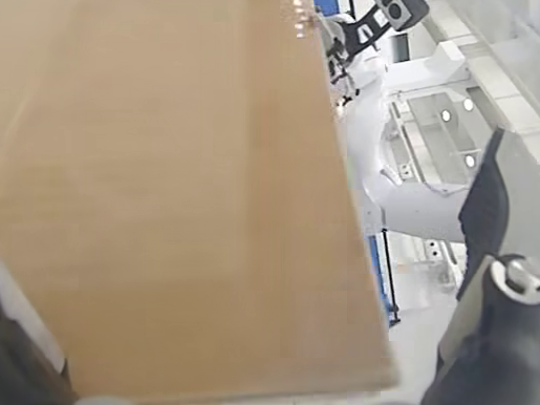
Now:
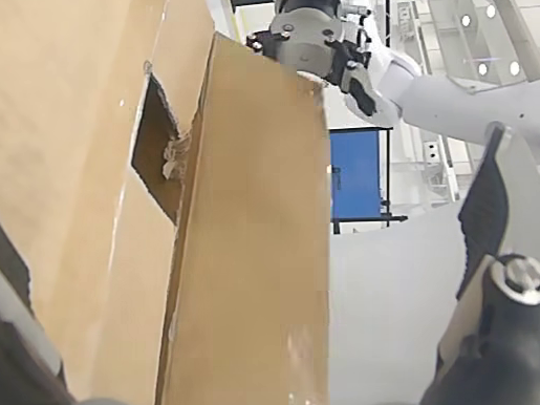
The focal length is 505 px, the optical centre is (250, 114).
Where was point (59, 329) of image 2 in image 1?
out of view
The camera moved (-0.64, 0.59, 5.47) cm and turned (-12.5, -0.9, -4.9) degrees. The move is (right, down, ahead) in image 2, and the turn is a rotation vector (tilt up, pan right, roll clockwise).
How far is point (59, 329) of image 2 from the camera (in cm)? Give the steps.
Same point in image 1: out of view, so can't triangulate
Estimated depth ≈ 15.2 cm
